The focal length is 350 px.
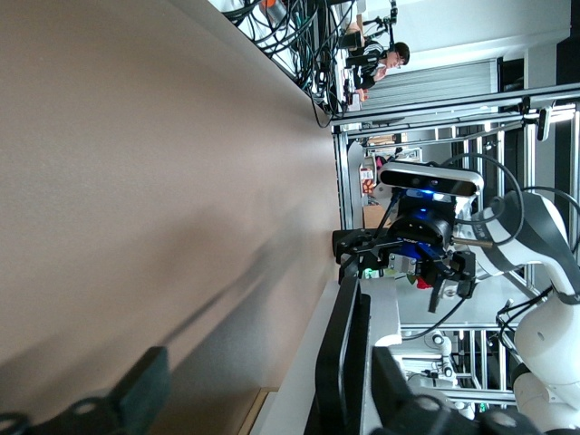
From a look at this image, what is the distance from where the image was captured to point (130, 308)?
0.254 m

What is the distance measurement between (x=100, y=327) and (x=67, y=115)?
5.32 inches

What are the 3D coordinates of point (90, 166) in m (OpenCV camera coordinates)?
(-0.132, -0.036, 0.228)

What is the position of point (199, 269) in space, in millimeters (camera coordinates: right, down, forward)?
(-94, 49, 354)

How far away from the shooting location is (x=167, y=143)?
1.026 feet

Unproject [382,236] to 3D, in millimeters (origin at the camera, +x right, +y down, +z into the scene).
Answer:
(123, 20, 480)

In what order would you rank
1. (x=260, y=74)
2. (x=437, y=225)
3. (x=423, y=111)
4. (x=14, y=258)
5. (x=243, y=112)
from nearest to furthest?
(x=14, y=258) < (x=437, y=225) < (x=243, y=112) < (x=260, y=74) < (x=423, y=111)

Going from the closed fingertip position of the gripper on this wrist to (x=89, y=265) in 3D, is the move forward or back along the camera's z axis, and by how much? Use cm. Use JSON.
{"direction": "forward", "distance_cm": 5.8}

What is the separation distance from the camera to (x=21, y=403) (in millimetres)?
176

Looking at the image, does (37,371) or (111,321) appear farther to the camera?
(111,321)

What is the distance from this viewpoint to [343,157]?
202.8 centimetres

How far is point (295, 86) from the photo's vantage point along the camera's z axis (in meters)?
0.854

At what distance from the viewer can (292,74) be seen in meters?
0.860

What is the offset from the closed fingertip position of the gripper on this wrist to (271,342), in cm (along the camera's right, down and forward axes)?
(-2.3, 12.6, 38.3)

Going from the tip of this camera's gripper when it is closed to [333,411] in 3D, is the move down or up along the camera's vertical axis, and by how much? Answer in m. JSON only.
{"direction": "down", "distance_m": 0.057}

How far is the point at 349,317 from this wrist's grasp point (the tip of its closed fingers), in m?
0.113

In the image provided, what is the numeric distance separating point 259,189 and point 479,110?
1.277m

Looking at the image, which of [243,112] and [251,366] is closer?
[251,366]

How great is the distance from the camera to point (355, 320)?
30.1 centimetres

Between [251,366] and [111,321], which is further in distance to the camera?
[251,366]

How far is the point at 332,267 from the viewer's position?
1224 mm

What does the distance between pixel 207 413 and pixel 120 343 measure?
5.96 inches

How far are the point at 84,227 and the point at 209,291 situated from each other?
6.78 inches

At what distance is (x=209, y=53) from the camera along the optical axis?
1.334ft

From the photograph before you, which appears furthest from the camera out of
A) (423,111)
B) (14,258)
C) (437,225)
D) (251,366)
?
(423,111)

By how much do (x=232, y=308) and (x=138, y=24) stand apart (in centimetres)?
30.4

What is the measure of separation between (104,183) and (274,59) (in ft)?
1.913
